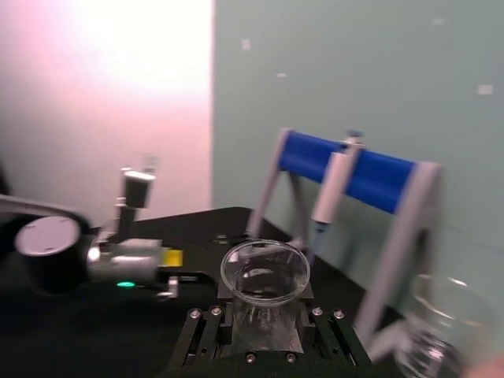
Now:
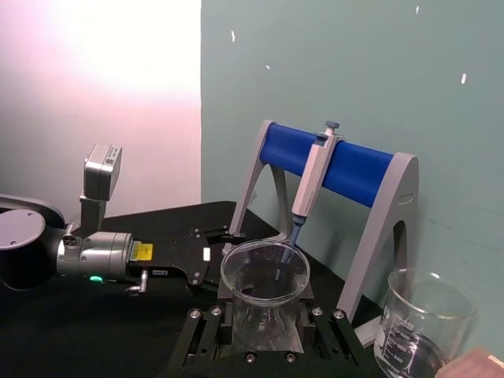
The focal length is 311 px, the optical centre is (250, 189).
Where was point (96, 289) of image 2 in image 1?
[120, 294]
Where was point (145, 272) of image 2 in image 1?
[173, 277]
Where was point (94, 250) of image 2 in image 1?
[125, 256]
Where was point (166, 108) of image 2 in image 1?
[180, 114]
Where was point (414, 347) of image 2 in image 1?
[440, 354]
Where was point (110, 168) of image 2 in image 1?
[151, 177]
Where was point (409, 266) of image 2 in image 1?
[433, 273]
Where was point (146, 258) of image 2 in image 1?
[176, 264]
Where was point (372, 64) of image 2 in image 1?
[391, 73]
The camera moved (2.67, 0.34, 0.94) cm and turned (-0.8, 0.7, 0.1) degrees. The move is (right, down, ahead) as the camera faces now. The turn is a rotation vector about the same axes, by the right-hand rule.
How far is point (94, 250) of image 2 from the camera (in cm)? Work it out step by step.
Same point in image 1: (125, 256)
Lens distortion: small
Without the rotation = (125, 256) rotated by (0.8, -0.7, -0.1) degrees = (121, 252)
Disparity in x = 121 - 94 = 27 px
Pixels from centre = 121 - 250 = -129 px
Depth = (focal length * move right - pixels from centre * move ahead) / disparity = (311 * 2.67 - (-129) * 0.94) / 27 = (830.37 - (-121.26)) / 27 = 951.63 / 27 = 35.2 cm
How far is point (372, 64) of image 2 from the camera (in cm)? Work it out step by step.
Same point in image 1: (391, 73)
Lens distortion: small
Without the rotation = (391, 73) rotated by (0.8, -0.7, -0.1) degrees = (387, 68)
Disparity in x = 387 - 372 = 15 px
Pixels from centre = 387 - 250 = 137 px
Depth = (focal length * move right - pixels from centre * move ahead) / disparity = (311 * 2.67 - 137 * 0.94) / 15 = (830.37 - 128.78) / 15 = 701.59 / 15 = 46.8 cm
